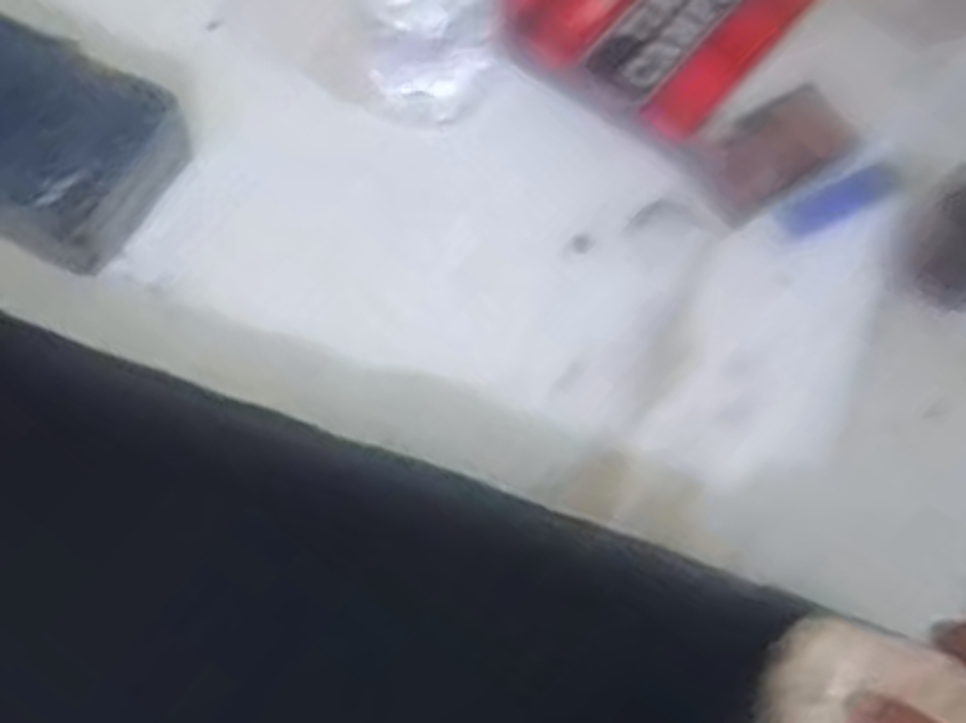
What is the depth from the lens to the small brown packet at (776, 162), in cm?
80.3
